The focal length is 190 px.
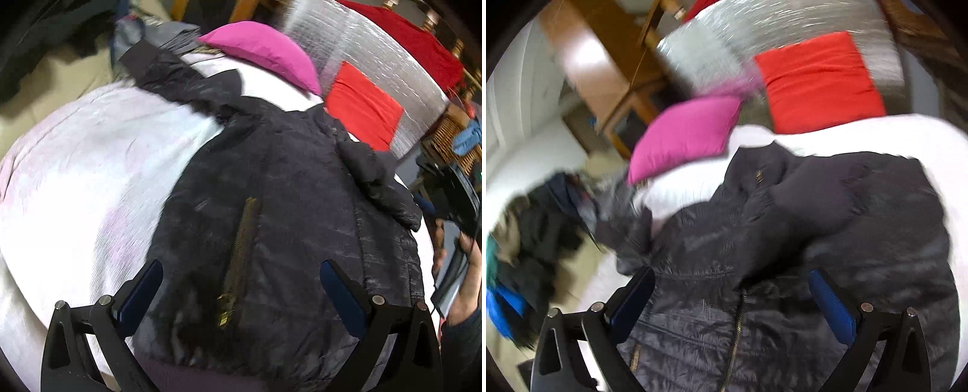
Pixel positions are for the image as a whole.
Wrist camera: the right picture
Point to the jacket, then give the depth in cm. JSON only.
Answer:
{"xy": [787, 256], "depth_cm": 20.6}

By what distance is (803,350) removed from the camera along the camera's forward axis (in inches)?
4.71

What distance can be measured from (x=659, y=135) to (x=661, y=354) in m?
0.563

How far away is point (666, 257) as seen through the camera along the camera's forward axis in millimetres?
340

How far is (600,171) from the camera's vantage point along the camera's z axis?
79.9 cm

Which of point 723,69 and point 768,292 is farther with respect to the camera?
point 723,69

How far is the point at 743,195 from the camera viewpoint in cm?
36.9

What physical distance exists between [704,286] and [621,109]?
86.5 cm

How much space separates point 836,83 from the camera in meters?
0.423

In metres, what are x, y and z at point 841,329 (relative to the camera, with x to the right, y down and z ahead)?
(0.053, 0.060, 0.056)

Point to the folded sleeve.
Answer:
[818, 193]

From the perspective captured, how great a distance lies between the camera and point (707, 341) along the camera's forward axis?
177 mm

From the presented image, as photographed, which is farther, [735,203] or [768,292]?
[735,203]

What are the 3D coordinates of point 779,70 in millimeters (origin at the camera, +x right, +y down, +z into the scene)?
(185, -457, 534)

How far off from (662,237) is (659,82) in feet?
2.500

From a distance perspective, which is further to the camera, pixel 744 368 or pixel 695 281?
pixel 695 281

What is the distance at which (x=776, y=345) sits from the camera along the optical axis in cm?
13.9

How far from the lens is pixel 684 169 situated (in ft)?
1.729

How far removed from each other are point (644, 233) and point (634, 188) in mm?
295
